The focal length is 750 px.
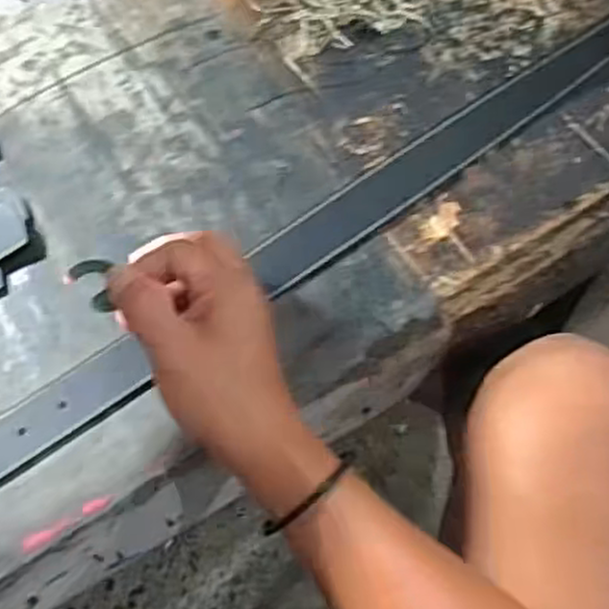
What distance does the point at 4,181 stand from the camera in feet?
1.545

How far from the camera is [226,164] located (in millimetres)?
484

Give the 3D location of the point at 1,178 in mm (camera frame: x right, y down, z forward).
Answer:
(-202, -84, 474)

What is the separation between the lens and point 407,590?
0.326 m

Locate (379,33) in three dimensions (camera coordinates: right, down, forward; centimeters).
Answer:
(5.0, -19.3, 53.1)

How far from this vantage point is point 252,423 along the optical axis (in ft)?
1.151

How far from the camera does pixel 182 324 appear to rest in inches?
14.02

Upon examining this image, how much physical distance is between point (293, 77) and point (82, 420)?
10.67 inches

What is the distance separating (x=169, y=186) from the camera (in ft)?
1.557

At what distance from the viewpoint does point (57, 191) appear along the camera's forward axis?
0.471m

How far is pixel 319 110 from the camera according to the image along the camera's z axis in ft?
1.646

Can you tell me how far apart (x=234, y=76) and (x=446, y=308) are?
0.216 meters

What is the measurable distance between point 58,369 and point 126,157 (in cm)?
15.1

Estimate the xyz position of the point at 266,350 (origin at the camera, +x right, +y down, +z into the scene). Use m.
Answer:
(-0.020, 0.022, 0.365)

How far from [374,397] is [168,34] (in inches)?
11.64

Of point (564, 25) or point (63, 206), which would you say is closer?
point (63, 206)

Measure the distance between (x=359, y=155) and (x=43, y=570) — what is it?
31.1 cm

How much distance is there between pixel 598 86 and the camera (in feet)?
1.674

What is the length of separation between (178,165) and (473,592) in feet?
0.992
